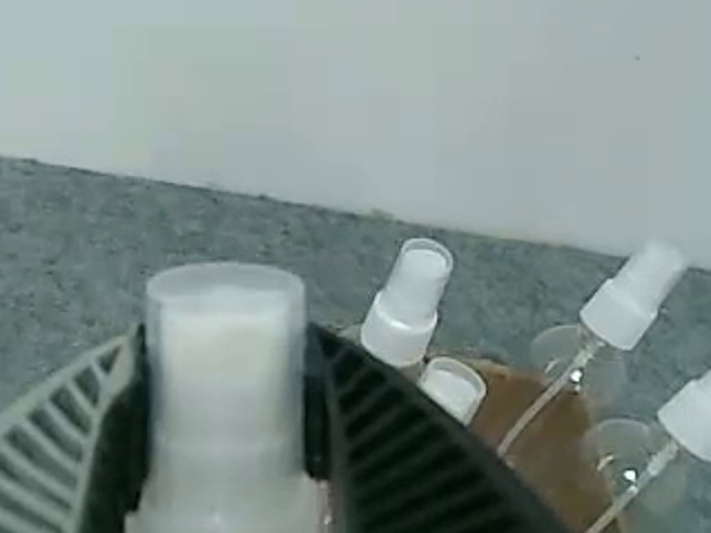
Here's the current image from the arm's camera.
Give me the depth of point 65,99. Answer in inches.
19.9 inches
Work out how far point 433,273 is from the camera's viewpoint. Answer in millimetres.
325 millimetres
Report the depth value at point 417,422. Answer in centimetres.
10.9 centimetres
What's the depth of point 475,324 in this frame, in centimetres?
53.5 centimetres
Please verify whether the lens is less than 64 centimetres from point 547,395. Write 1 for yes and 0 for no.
1
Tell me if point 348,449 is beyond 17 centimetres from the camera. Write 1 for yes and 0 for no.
0
